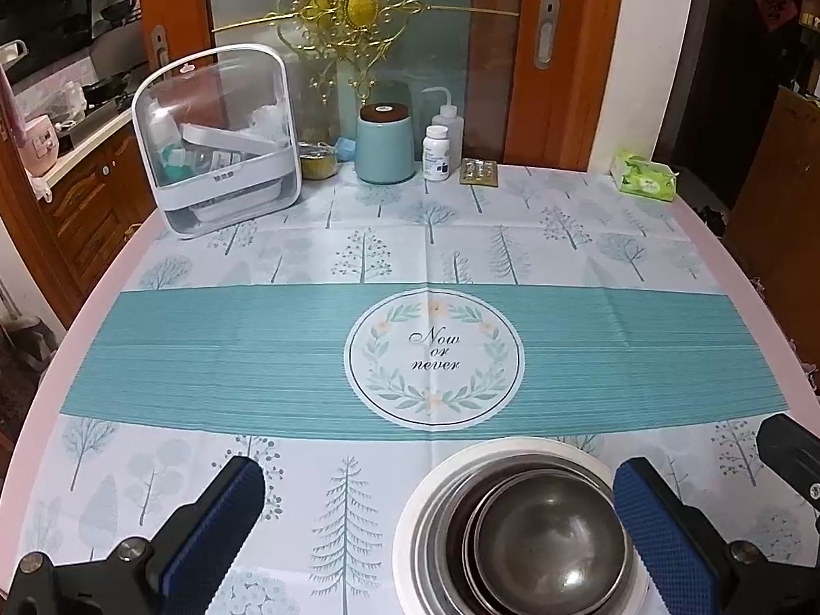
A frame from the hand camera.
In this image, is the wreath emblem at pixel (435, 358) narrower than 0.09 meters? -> No.
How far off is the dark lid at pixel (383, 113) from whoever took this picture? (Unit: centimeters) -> Roughly 64.5 centimeters.
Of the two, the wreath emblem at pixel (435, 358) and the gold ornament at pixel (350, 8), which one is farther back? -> The gold ornament.
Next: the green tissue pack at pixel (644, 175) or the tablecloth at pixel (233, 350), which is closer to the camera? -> The tablecloth is closest.
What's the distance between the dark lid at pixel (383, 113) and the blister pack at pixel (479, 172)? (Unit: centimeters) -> Around 22.3 centimeters, point to point.
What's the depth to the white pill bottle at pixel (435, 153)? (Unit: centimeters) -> It's roughly 69.5 centimeters from the lens.
